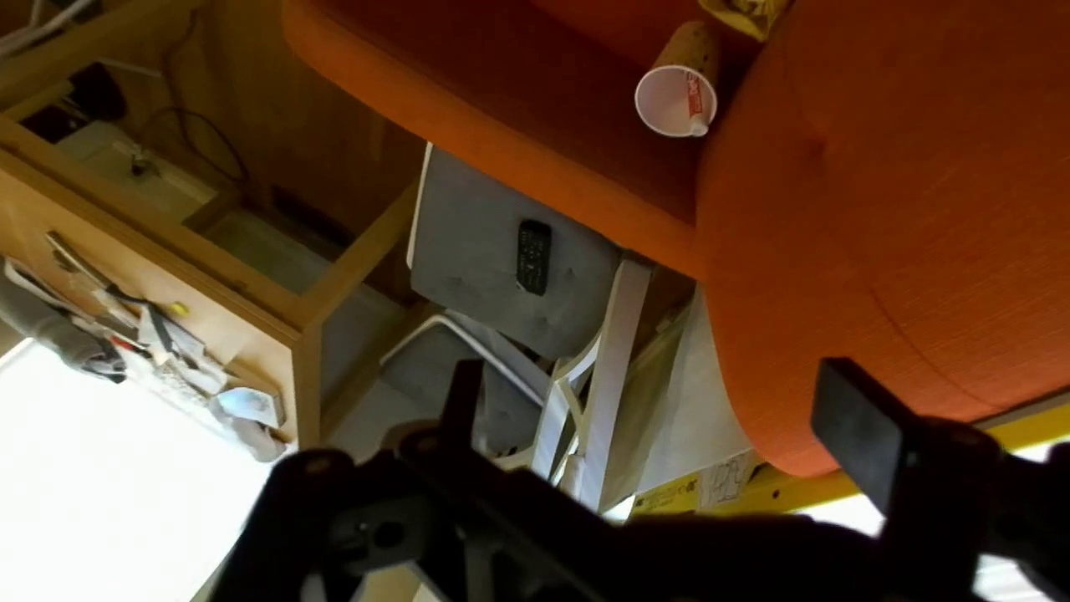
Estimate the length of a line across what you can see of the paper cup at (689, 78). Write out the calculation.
Real size ≈ 7.4 cm
Opposite edges: (644, 76), (715, 80)
Size in pixels = √((715 − 644)² + (80 − 76)²) = 71 px
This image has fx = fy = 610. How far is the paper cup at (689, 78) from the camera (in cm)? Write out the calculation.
Distance = focal length × real size / size in pixels = 610 × 7.4 / 71 = 63.6 cm
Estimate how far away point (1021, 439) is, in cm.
39.6
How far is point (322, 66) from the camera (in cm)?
70.4
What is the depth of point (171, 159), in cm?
247.9
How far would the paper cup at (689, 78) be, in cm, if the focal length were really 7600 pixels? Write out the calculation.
Distance = focal length × real size / size in pixels = 7600 × 7.4 / 71 = 792.1 cm
